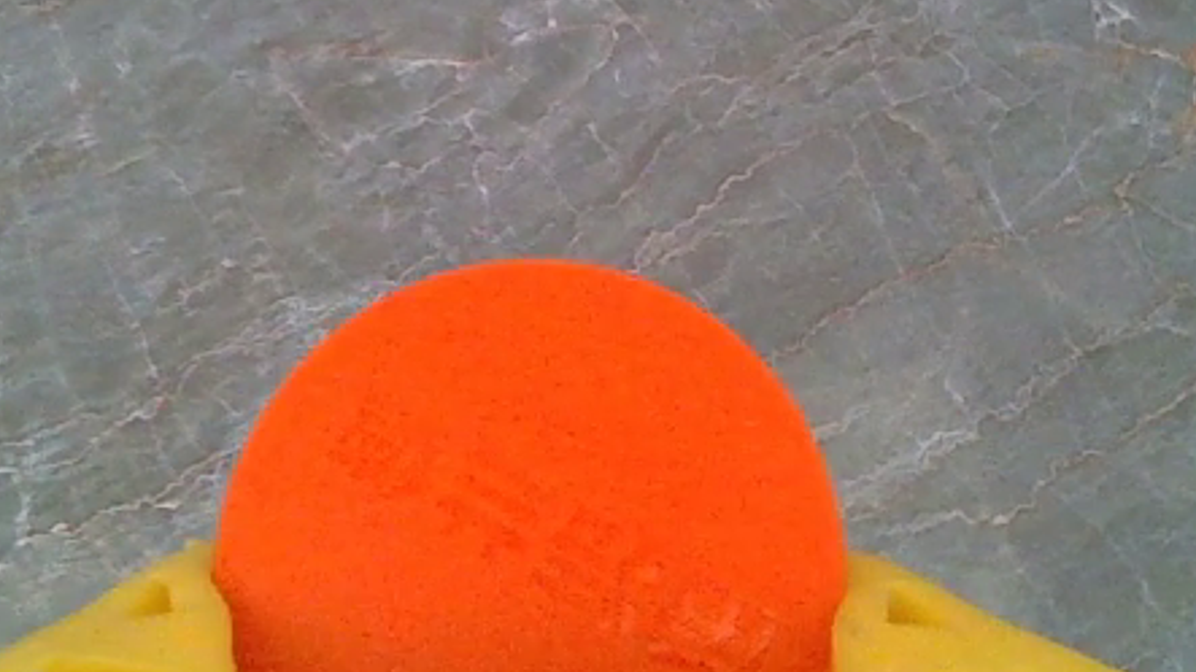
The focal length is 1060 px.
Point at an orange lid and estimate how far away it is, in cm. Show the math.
Location: (530, 549)
Opposite edges: (217, 573), (843, 573)
Size in the image = 843 − 217 = 626 px
True size ≈ 5.1 cm
Depth = focal length × true size ÷ size in the image = 1060 × 5.1 ÷ 626 = 8.6 cm
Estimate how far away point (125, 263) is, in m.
0.23
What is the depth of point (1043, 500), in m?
0.20
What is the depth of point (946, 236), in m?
0.22
